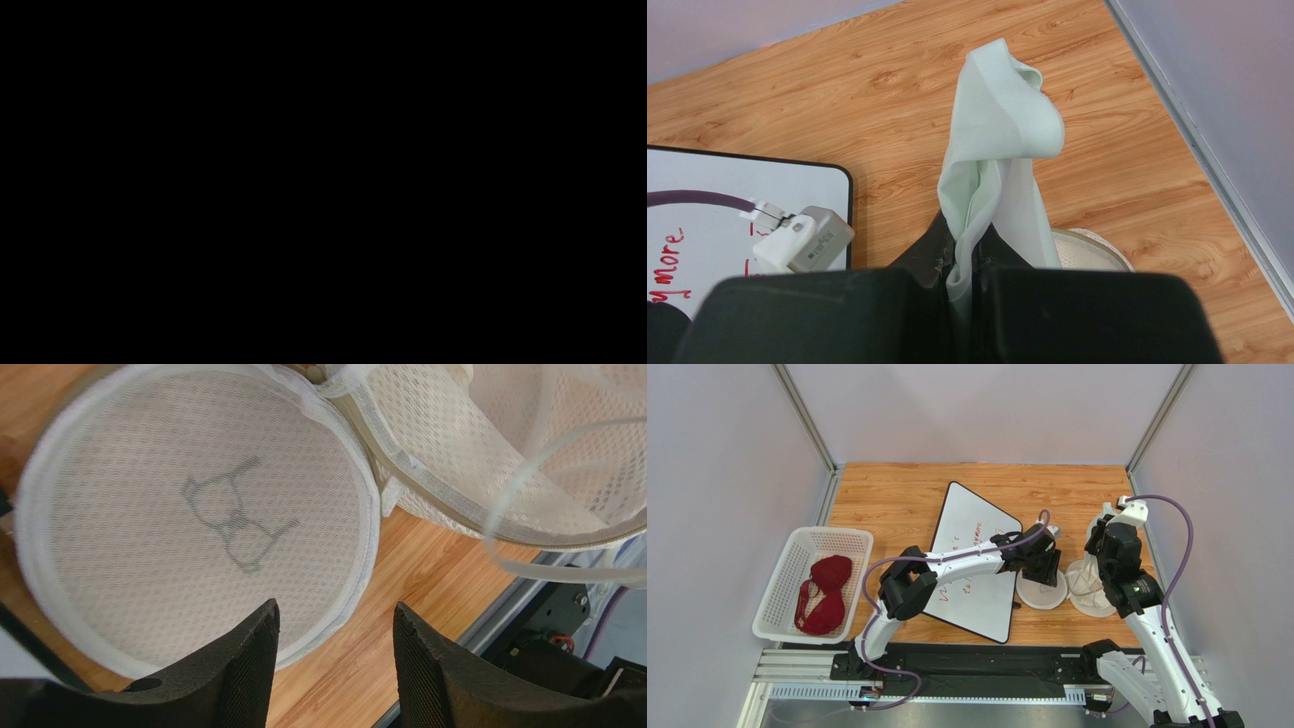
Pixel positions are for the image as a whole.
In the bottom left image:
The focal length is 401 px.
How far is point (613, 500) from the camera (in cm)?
18.6
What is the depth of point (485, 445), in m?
0.190
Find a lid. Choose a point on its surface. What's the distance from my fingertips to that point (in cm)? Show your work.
Where the fingertips would meet: pixel (335, 609), depth ≈ 14.9 cm
Lid: pixel (197, 518), depth ≈ 18.4 cm
Ahead = object depth - fingertip depth = 18.4 - 14.9 = 3.5 cm
Right of the fingertips ≈ -6.4 cm
Down from the fingertips ≈ -3.8 cm
Total distance = sqrt(ahead^2 + right^2 + down^2) = sqrt(3.5^2 + (-6.4)^2 + (-3.8)^2) = 8.2 cm
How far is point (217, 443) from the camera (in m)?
0.178
